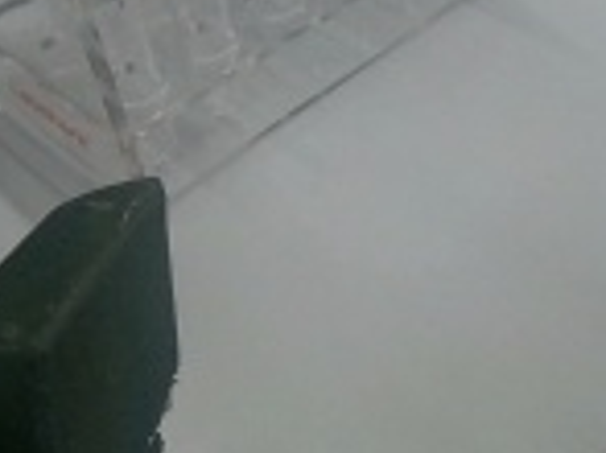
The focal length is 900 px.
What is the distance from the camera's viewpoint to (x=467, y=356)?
205 millimetres

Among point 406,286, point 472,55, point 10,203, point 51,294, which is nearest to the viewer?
point 51,294

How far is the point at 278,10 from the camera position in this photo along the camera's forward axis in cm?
24.1

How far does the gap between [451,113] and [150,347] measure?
18.6cm

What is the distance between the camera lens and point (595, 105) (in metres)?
0.259

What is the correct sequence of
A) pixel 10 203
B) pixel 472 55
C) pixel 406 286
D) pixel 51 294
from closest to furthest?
pixel 51 294
pixel 406 286
pixel 10 203
pixel 472 55

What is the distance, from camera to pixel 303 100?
26.7cm

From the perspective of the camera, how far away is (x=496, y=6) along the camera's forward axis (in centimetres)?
29.5

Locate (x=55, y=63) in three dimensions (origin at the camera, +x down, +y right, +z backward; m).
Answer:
(-0.040, -0.059, -0.226)

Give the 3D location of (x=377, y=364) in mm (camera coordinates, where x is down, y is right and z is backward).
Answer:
(32, 18, -206)

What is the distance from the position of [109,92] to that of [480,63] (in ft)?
0.396

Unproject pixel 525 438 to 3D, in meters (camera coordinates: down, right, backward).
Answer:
(0.046, 0.048, -0.189)

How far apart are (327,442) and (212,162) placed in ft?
0.302

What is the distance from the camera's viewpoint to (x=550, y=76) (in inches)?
10.60

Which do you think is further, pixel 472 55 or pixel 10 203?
pixel 472 55

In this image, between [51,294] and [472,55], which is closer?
[51,294]

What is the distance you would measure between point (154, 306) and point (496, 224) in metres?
0.153

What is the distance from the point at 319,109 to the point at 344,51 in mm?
24

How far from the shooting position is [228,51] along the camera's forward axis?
0.235 m

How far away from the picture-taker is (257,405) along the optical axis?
202mm

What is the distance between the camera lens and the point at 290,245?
233 millimetres

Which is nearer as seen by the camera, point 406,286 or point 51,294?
point 51,294

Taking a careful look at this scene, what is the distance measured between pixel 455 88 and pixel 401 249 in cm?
6.6
